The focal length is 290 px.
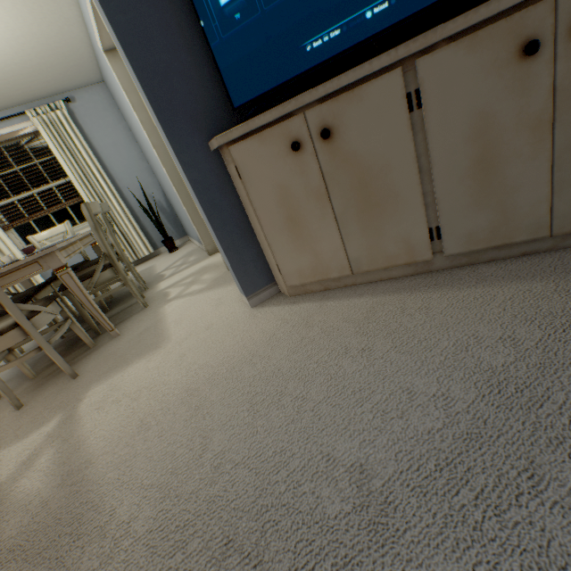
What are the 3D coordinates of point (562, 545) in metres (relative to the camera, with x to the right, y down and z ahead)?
(0.50, 0.47, 0.51)

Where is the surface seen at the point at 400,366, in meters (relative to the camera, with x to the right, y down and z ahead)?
(0.40, 0.28, 0.99)

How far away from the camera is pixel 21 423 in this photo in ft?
5.29

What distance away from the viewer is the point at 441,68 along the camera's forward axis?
3.34ft

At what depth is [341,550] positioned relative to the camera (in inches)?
24.5

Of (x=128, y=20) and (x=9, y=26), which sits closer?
(x=128, y=20)

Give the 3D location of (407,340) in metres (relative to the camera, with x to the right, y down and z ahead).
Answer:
(0.46, 0.21, 1.09)

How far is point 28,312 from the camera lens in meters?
1.76

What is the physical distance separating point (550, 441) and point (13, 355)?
114 inches

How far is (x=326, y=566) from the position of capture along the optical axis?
61cm

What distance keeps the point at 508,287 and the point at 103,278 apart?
8.88 feet

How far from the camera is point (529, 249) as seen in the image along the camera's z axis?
1251mm

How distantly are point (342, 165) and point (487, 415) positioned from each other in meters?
1.06

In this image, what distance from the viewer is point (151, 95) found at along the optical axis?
1.33m

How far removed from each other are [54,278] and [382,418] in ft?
11.9

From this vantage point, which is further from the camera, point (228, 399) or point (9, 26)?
point (9, 26)

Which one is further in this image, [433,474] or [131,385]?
[131,385]

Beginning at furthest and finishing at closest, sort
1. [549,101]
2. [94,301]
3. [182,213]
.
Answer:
[182,213] > [94,301] > [549,101]

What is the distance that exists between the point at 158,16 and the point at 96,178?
3.68 m

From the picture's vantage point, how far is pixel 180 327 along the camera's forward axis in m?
1.95

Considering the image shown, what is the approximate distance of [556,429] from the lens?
2.19 feet

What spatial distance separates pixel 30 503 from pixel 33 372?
4.64ft

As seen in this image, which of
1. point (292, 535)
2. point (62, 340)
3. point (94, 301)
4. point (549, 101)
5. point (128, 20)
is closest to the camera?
point (292, 535)
